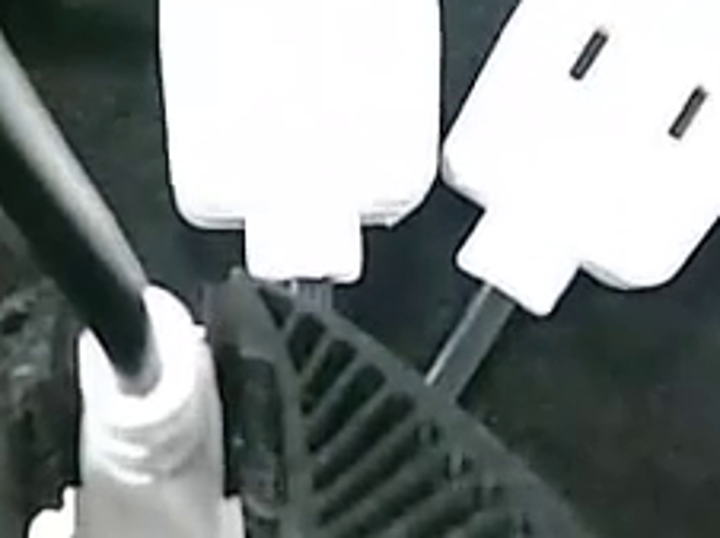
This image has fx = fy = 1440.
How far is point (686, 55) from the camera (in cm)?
14.9
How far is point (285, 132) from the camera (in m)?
0.149
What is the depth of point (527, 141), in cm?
15.0
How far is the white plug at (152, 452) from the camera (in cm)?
13.1
